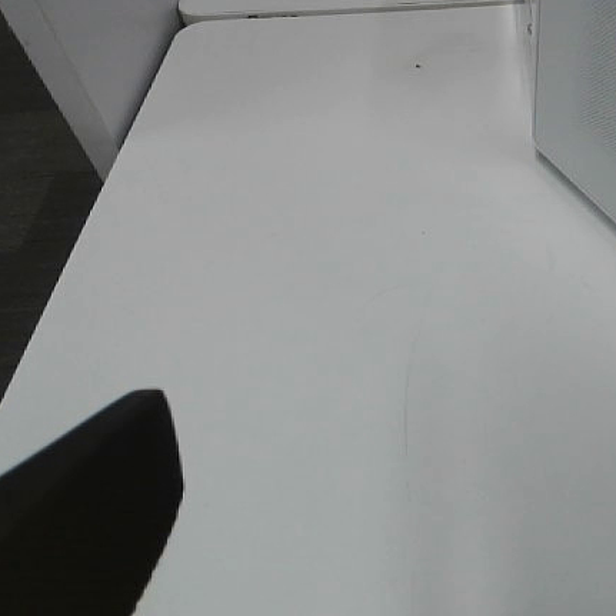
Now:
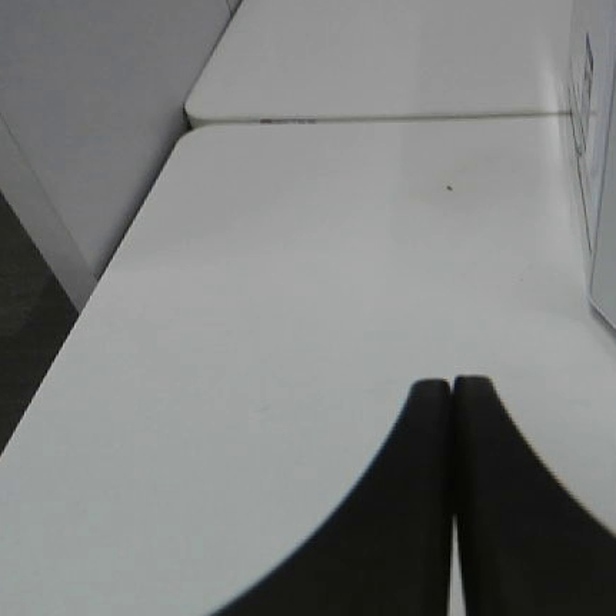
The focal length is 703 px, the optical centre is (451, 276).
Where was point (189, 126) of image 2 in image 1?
[183, 24]
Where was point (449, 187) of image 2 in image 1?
[418, 66]
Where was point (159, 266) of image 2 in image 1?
[170, 137]
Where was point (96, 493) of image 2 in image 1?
[141, 299]
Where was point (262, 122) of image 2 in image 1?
[248, 18]
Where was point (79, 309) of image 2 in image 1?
[103, 178]
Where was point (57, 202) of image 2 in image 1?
[82, 78]
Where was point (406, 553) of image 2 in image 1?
on the gripper
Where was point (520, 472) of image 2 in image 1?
on the gripper
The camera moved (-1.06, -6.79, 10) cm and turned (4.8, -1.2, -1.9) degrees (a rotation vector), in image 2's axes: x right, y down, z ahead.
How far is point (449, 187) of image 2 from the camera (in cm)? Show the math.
Match in image 1: (418, 66)
Lens distortion: small
Corrected for the turn = (418, 66) rotated by (-4.8, 1.2, 1.9) degrees = (439, 128)
Disparity in y = 128 - 187 = -59 px
Pixels from centre = 128 - 276 = -148 px
Depth = (focal length * move down - pixels from centre * move ahead) / disparity = (703 * (-6.79) - (-148) * 10) / (-59) = (-4773.37 - (-1480)) / (-59) = -3293.37 / (-59) = 55.8 cm
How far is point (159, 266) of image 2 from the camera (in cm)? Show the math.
Match in image 1: (170, 137)
Lens distortion: small
Corrected for the turn = (170, 137) rotated by (-4.8, 1.2, 1.9) degrees = (194, 189)
Disparity in y = 189 - 266 = -77 px
Pixels from centre = 189 - 276 = -87 px
Depth = (focal length * move down - pixels from centre * move ahead) / disparity = (703 * (-6.79) - (-87) * 10) / (-77) = (-4773.37 - (-870)) / (-77) = -3903.37 / (-77) = 50.7 cm
